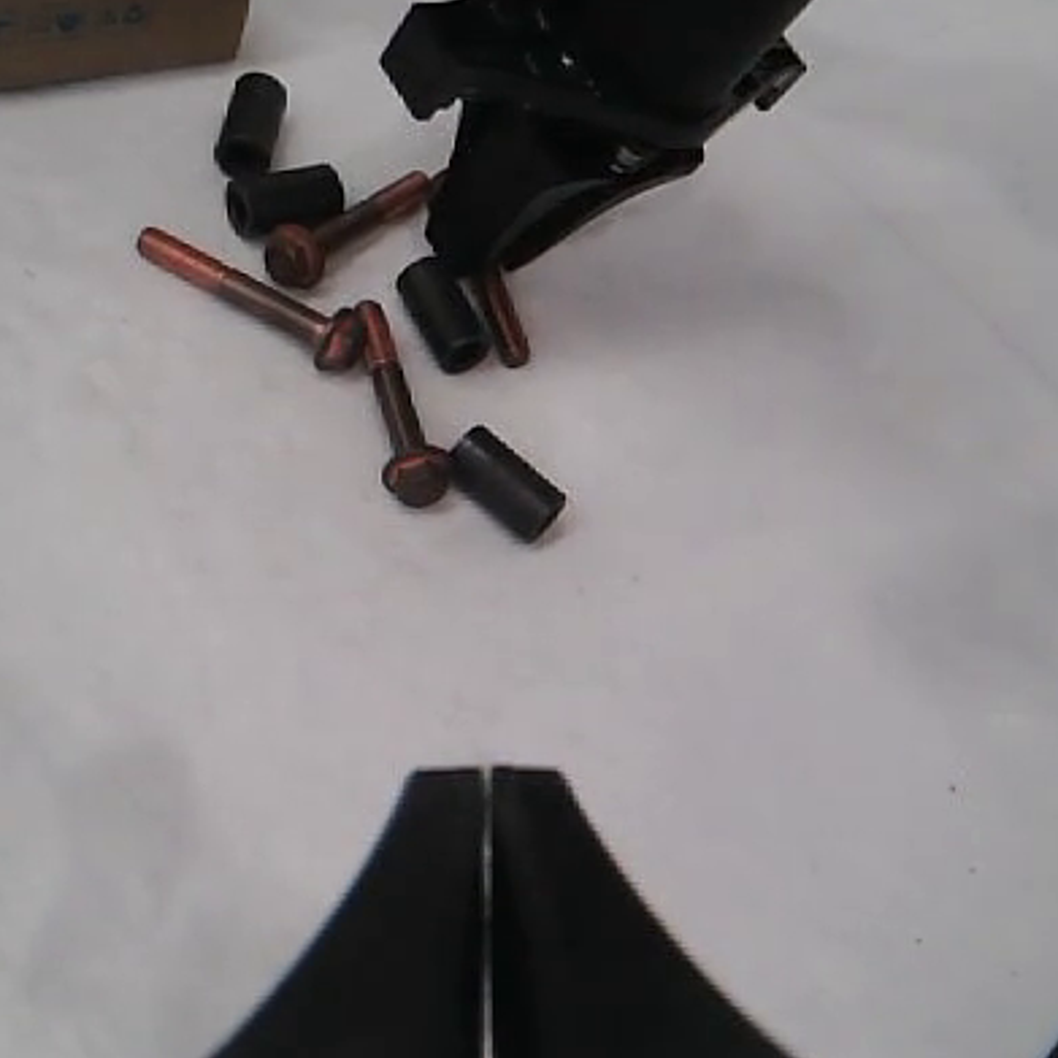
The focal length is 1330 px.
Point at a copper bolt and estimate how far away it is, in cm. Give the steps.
Pixel: (328, 334)
Opposite edges: (144, 259), (361, 350)
Size in the image = sqrt((361 - 144)^2 + (350 - 259)^2) = 235 px
Actual size ≈ 7.3 cm
Distance = focal length * actual size / size in the image = 1330 * 7.3 / 235 = 41.3 cm
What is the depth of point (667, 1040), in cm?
7.5
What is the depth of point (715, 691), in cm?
37.9
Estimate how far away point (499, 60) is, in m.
0.34
